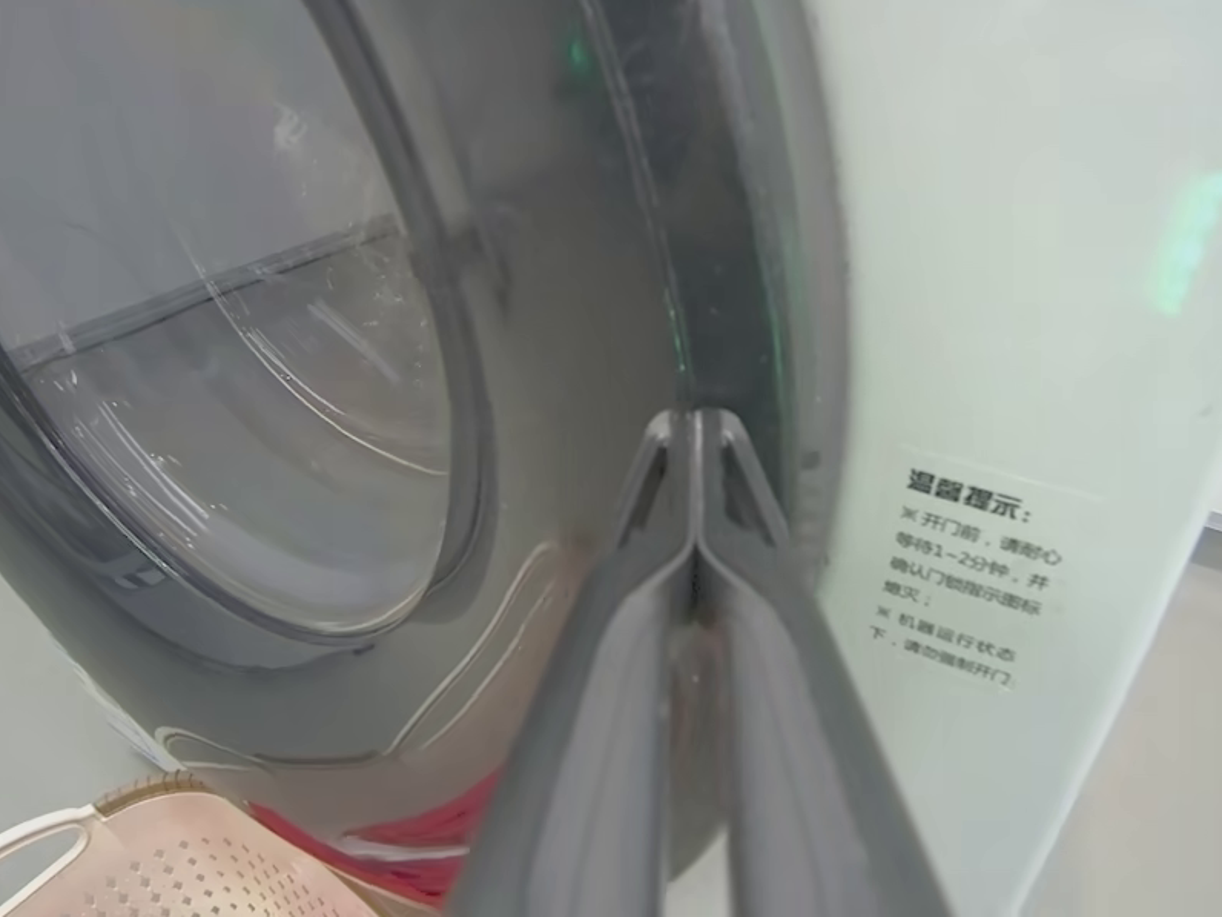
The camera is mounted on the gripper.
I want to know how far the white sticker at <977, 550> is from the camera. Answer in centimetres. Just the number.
14.5
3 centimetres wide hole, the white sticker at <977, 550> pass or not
no
